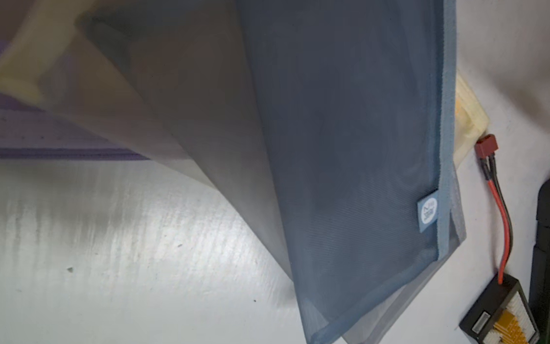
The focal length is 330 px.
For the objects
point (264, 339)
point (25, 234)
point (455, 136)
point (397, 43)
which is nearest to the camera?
point (25, 234)

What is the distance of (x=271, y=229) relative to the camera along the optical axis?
17.6 centimetres

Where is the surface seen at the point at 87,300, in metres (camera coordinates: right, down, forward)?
(-0.081, 0.053, 0.146)

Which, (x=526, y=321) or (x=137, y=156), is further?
(x=526, y=321)

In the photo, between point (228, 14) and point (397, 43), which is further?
point (397, 43)

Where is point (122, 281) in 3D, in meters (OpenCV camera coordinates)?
(-0.068, 0.047, 0.150)

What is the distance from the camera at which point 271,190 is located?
0.17m

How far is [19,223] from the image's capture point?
13.0 centimetres

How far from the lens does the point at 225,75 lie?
141 mm

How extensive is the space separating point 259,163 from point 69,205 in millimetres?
79

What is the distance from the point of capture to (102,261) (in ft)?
0.47

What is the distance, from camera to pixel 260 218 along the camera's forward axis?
6.75 inches

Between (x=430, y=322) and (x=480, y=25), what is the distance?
21.8cm

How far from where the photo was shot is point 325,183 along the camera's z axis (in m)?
0.17

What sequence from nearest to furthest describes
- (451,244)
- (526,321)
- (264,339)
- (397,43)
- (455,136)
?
(397,43) < (264,339) < (455,136) < (451,244) < (526,321)

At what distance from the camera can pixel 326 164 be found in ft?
0.54

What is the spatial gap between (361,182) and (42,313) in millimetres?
156

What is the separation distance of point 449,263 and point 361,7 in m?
0.21

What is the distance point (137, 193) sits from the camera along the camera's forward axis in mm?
145

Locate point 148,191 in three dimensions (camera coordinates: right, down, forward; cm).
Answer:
(-5.4, 0.9, 14.7)

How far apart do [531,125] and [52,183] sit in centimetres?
32.0

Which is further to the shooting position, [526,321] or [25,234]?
[526,321]

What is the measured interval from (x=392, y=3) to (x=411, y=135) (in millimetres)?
64
